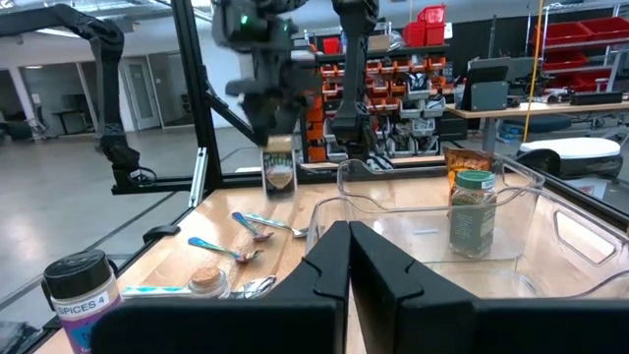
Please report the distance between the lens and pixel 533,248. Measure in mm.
around 432 millimetres
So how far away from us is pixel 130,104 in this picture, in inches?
around 187.7 inches
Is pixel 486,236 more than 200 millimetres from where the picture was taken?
yep
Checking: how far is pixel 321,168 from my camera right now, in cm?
around 81.7 centimetres
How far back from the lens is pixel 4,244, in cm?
around 245.7 centimetres
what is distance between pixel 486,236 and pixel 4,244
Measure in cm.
around 338.3 centimetres
